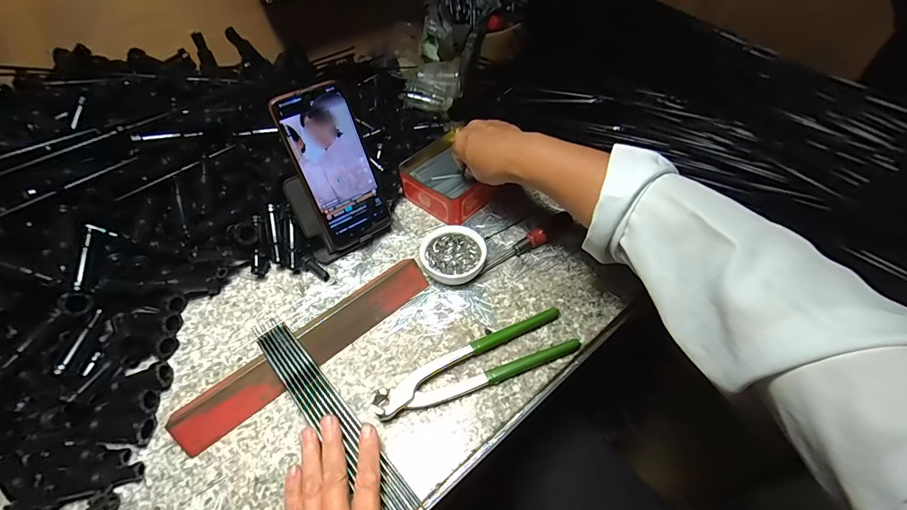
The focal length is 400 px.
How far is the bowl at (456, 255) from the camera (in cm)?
45.0
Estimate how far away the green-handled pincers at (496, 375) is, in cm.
37.6
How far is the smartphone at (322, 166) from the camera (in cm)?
42.9
